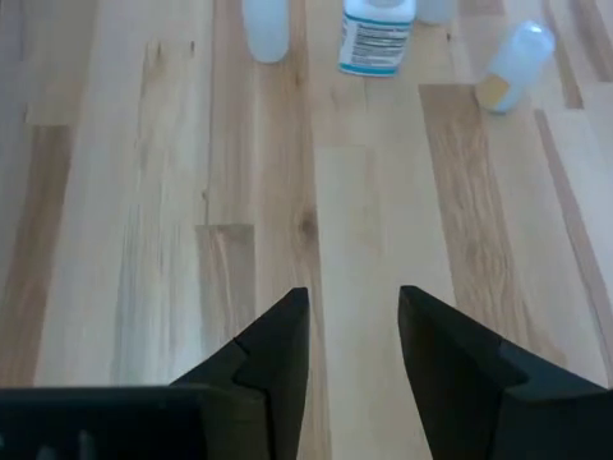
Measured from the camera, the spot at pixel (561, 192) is 30 cm away.
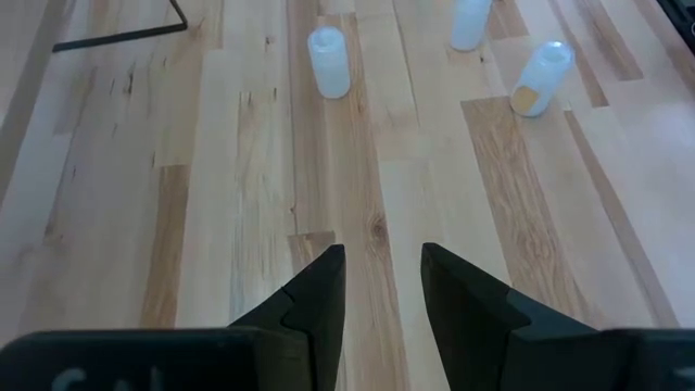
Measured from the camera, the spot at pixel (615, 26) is 37 cm away.
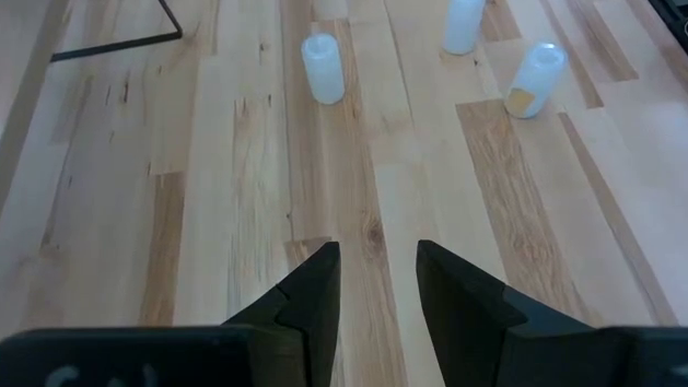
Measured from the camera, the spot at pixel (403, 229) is 29 cm away.
